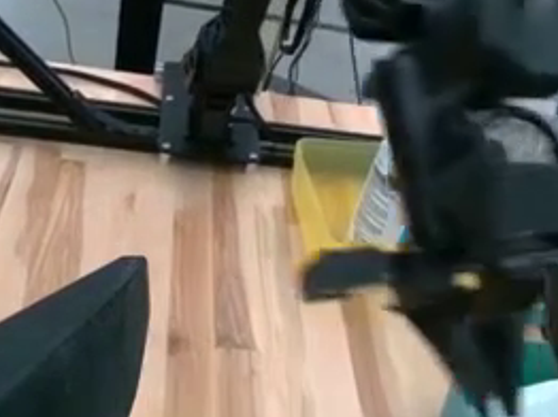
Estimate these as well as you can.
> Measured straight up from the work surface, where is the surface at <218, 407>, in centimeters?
0.0 cm
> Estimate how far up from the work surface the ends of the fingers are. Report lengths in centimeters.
44.7 cm
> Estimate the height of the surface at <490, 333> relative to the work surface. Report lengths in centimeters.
25.7 cm
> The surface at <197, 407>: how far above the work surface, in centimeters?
0.0 cm
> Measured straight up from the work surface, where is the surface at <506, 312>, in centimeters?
26.9 cm
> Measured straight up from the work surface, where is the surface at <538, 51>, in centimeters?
39.7 cm
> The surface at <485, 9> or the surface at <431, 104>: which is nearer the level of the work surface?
the surface at <431, 104>
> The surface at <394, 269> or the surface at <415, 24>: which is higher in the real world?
the surface at <415, 24>
